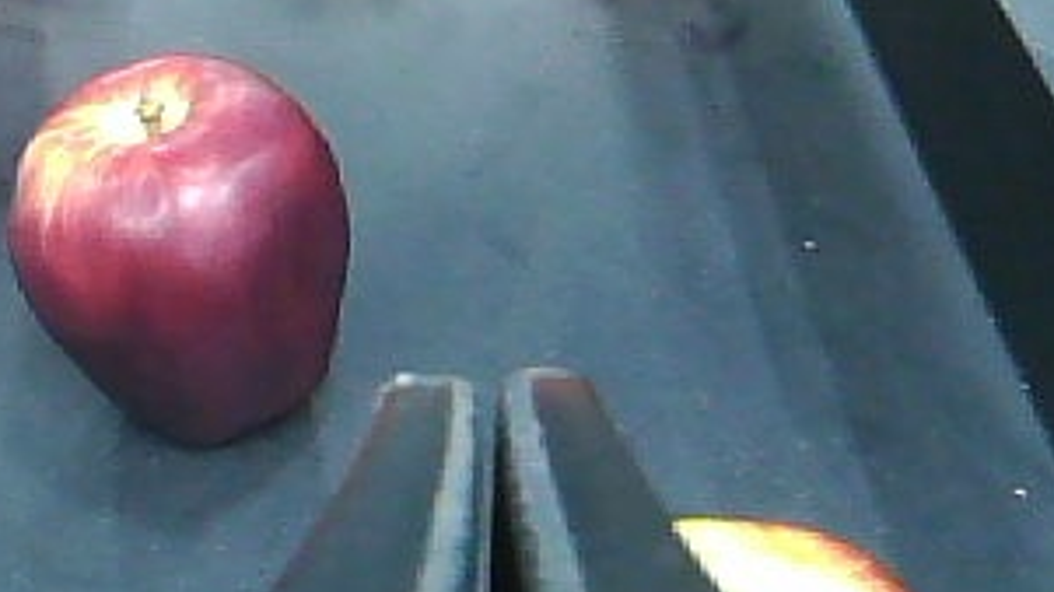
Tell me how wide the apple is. 0.087 metres.
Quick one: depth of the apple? 0.357 metres.
